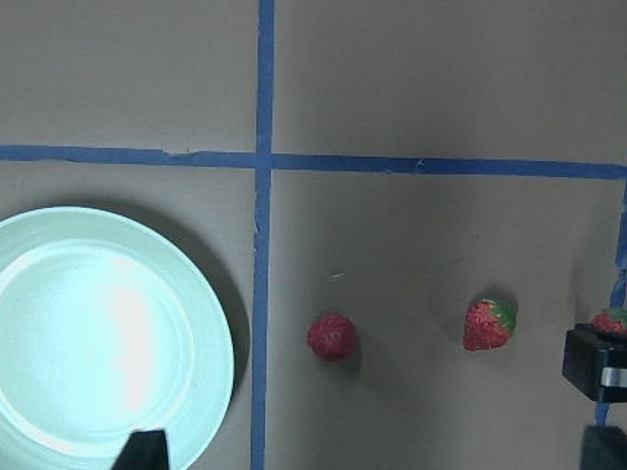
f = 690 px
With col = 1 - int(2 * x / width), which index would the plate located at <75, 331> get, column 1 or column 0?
column 1
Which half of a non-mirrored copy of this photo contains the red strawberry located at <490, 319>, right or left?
right
